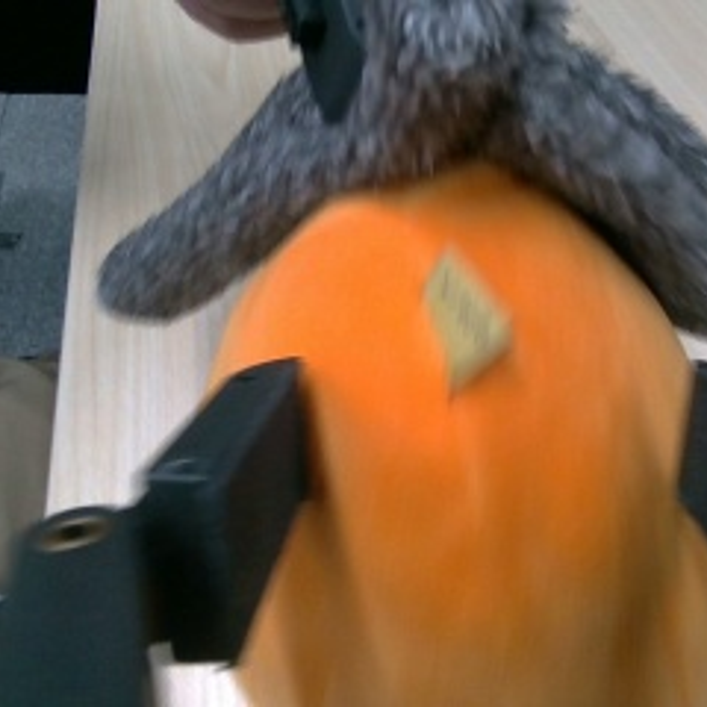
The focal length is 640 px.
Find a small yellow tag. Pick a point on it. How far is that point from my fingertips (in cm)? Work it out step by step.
Where the fingertips would meet: pixel (480, 391), depth: about 11.2 cm
Small yellow tag: pixel (469, 319), depth: about 10.7 cm
Forward = object depth - fingertip depth = 10.7 - 11.2 = -0.5 cm
Right of the fingertips: about -0.2 cm
Down from the fingertips: about -1.2 cm
Straight-line distance = sqrt(forward^2 + right^2 + down^2) = sqrt((-0.5)^2 + (-0.2)^2 + (-1.2)^2) = 1.3 cm
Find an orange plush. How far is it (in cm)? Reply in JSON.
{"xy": [496, 575], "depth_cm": 10.3}
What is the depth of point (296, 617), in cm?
11.4
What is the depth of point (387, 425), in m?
0.11
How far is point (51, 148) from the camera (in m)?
1.37
